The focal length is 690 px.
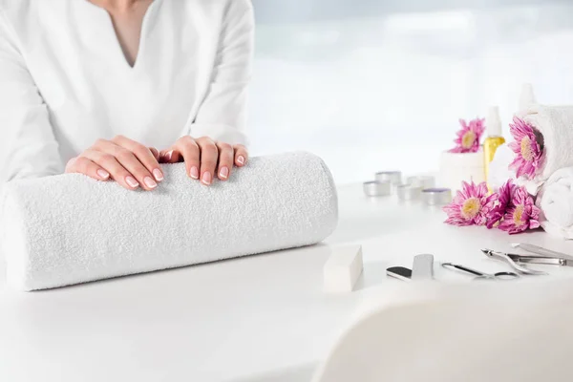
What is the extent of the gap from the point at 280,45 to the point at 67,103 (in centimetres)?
211

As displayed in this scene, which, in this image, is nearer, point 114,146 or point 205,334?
point 205,334

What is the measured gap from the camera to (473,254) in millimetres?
869

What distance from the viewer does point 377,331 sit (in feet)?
1.02

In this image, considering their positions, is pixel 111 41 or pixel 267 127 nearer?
pixel 111 41

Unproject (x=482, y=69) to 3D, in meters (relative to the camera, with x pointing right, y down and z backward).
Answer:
(0.99, -0.62, -3.50)

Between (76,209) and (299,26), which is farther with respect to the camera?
(299,26)

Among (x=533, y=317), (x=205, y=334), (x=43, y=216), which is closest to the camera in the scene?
(x=533, y=317)

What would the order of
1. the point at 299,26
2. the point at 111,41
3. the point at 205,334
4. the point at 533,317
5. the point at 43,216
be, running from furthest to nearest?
the point at 299,26, the point at 111,41, the point at 43,216, the point at 205,334, the point at 533,317

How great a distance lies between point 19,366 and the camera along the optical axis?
1.88 ft

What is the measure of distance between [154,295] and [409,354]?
0.52 meters

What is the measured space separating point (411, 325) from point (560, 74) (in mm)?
3524

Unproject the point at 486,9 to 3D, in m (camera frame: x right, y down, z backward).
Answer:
(1.00, -0.91, -3.45)

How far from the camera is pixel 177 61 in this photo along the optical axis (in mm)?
1499

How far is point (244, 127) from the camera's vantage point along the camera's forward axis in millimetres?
1475

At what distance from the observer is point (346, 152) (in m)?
3.51

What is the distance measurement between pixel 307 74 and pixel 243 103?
2075mm

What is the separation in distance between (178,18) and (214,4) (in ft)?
0.28

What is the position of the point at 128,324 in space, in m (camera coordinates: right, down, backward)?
(-0.16, 0.13, -0.68)

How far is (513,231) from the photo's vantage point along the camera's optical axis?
996 millimetres

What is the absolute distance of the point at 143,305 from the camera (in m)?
0.75

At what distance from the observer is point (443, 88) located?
11.6 feet

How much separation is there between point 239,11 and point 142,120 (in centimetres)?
32
